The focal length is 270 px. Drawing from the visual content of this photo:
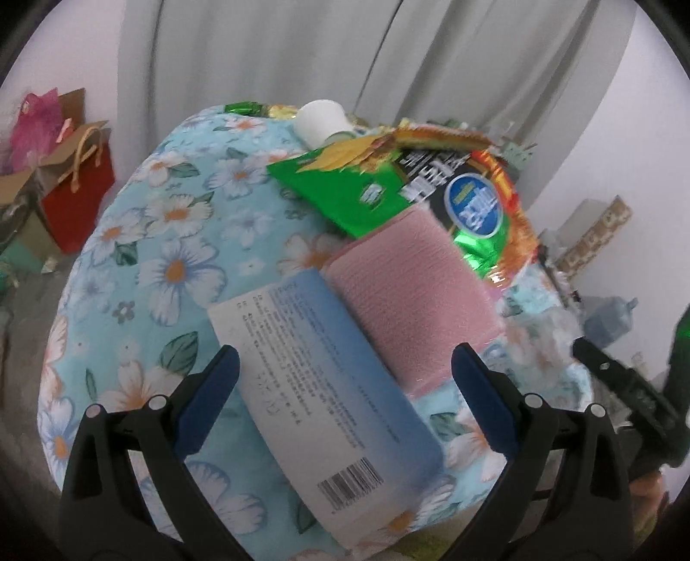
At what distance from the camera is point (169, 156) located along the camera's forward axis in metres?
0.245

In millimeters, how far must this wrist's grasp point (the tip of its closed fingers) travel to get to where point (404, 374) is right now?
44

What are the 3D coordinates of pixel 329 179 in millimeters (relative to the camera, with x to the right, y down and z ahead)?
(-15, -84, 222)

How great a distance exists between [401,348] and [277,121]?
0.396 metres

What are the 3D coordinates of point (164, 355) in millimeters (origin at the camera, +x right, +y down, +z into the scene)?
(-109, 48, 126)

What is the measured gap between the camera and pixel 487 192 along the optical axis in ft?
0.689

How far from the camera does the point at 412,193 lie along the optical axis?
0.209m

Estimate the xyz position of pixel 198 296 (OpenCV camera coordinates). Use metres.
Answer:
(-0.099, 0.014, 0.158)

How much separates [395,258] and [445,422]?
118 millimetres

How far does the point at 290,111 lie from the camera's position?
0.393 meters

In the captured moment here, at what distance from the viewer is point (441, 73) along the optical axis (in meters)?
0.858

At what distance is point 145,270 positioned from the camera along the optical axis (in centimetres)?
15.3

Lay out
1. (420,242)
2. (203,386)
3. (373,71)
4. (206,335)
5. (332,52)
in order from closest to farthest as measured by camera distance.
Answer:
(203,386), (206,335), (420,242), (332,52), (373,71)

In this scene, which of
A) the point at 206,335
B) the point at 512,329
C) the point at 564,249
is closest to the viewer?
the point at 206,335

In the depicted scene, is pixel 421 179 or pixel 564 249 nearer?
pixel 421 179

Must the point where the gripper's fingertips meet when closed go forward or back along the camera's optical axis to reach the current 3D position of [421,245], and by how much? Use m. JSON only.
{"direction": "forward", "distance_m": 0.046}

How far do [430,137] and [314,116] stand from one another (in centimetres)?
18.0

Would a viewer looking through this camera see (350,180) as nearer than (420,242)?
No

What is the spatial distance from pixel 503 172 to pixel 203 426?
307 millimetres

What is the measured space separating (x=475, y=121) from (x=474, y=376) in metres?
1.604

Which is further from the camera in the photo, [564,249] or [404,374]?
[564,249]

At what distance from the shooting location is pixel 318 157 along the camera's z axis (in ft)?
0.807

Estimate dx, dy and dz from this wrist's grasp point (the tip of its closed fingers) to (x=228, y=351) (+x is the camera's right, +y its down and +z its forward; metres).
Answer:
(-0.049, -0.004, -0.031)

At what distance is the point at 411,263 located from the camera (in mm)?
174

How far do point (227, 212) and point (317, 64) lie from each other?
98.2 centimetres

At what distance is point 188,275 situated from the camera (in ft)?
0.538

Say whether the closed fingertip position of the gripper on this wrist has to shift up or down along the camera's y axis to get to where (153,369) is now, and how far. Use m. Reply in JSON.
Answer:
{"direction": "down", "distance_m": 0.020}
